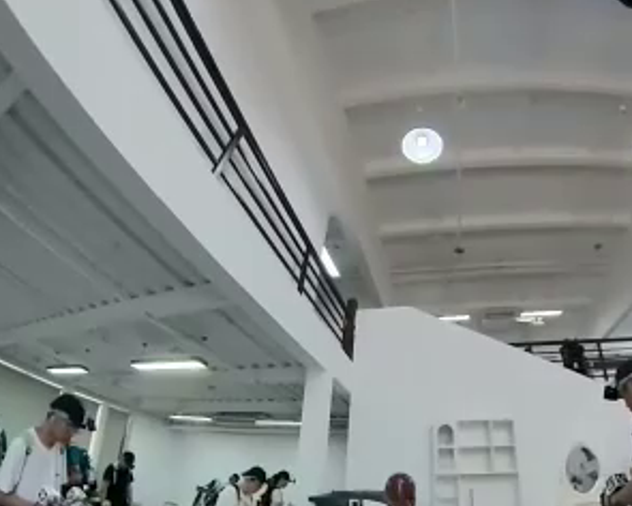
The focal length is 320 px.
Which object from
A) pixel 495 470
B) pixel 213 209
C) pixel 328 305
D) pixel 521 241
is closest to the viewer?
pixel 213 209

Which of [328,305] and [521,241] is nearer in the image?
[328,305]

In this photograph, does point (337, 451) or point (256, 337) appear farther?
point (337, 451)

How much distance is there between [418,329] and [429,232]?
11.022 ft

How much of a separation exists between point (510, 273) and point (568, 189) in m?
2.795

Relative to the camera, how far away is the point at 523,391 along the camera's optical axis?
131.62 inches

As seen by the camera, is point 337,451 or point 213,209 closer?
point 213,209

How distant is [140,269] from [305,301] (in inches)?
63.14

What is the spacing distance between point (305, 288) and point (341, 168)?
2.467m

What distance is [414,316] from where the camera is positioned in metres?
4.711

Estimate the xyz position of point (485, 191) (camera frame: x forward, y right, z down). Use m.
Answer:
(6.378, 3.440, -1.445)

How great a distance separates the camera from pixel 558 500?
230.1 cm

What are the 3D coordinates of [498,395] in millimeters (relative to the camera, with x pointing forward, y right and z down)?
(3435, 2321, 1774)

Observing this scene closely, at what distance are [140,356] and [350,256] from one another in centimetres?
453.7

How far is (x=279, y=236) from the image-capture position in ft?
11.362

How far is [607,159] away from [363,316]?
5732 mm

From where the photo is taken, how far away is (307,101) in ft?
14.582

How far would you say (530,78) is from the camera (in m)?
4.496

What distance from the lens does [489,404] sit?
3.399m

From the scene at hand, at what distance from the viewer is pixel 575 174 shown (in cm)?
549.4

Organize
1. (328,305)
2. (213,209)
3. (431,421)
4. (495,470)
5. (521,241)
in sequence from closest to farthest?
(213,209) → (495,470) → (431,421) → (328,305) → (521,241)

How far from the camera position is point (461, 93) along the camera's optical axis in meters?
5.075

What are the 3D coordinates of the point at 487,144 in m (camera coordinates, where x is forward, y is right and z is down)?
(5.685, 3.065, -2.203)
